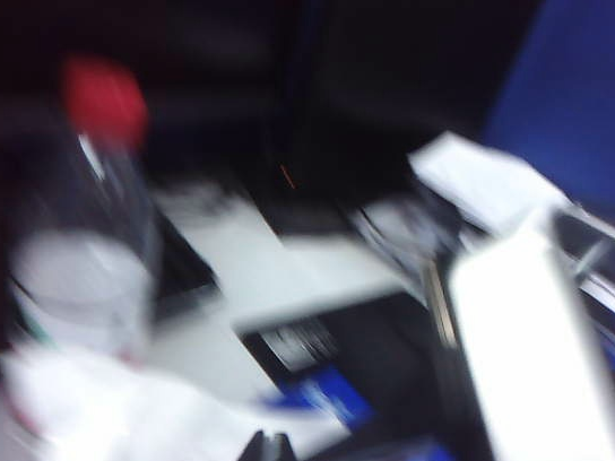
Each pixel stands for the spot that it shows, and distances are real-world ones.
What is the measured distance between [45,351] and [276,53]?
401mm

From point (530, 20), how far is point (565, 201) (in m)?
0.243

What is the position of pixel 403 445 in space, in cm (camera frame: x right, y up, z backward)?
(3.2, -7.1, -16.9)

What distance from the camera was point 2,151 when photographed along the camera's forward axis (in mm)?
412

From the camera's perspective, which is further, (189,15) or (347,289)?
(347,289)

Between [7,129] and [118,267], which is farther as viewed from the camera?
[7,129]

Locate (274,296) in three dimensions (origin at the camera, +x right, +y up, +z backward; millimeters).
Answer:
(-34, -67, -517)

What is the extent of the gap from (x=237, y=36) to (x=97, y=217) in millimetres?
318

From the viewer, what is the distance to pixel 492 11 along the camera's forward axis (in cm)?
63.2

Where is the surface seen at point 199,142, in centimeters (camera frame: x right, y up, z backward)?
(-14.1, 11.5, -67.7)

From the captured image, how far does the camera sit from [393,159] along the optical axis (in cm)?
70.2

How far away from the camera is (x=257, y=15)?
1.641ft

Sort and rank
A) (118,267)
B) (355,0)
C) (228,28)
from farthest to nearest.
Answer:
(355,0) → (228,28) → (118,267)

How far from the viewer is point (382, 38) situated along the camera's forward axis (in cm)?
57.6

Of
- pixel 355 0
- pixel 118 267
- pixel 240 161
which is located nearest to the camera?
pixel 118 267

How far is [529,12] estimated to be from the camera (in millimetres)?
666

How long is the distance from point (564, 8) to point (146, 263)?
2.220ft

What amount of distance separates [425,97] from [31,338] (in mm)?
547

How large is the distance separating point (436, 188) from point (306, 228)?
0.165 meters

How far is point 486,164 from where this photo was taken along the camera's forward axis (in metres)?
0.679

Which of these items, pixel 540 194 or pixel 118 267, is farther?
pixel 540 194

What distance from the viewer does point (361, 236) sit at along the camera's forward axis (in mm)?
683

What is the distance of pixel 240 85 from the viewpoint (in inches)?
21.02
